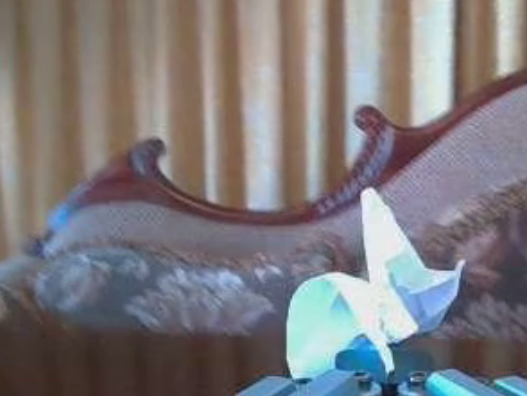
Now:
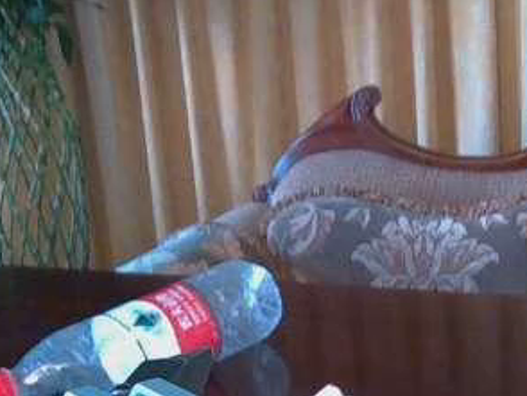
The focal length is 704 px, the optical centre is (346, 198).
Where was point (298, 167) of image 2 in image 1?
[76, 218]
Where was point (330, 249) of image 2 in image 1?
[103, 303]
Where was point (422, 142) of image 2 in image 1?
[210, 196]
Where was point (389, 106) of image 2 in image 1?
[179, 160]
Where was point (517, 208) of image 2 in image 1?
[291, 260]
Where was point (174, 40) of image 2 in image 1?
out of view
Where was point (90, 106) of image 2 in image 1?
out of view
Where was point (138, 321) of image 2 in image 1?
out of view
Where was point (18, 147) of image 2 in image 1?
out of view
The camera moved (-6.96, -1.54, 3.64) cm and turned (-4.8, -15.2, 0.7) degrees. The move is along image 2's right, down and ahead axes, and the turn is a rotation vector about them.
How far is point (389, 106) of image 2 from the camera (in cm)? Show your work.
In image 1: (179, 160)
Lens distortion: small
With the camera's turn undone = (179, 160) rotated by (4.8, 15.2, -0.7) degrees = (368, 103)
Parallax in x = 368 - 389 = -21 px
Pixels from centre = 368 - 346 = 22 px
Depth = (focal length * move right - pixels from centre * move ahead) / parallax = (704 * (-6.96) - 22 * 3.64) / (-21) = (-4899.84 - 80.08) / (-21) = -4979.92 / (-21) = 237.1 cm
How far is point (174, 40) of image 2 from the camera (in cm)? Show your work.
In image 1: out of view, so can't triangulate
Depth by eye: about 255.7 cm
